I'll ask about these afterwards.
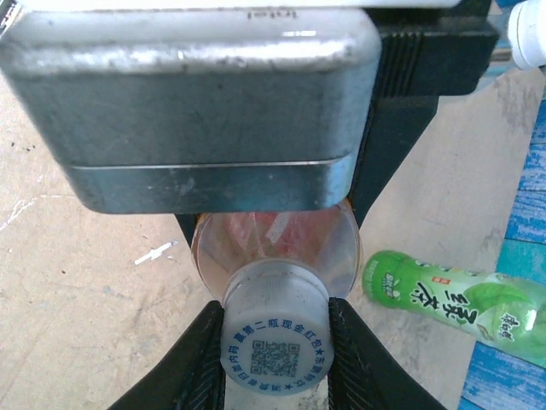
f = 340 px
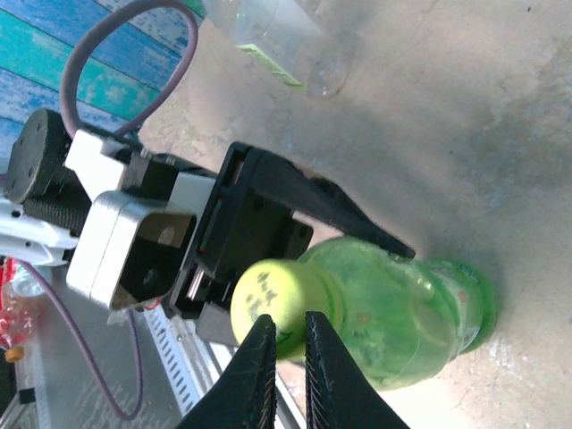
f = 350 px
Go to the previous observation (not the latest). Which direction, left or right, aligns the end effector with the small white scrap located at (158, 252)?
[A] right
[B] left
[B]
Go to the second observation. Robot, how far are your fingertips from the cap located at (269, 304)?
1 centimetre
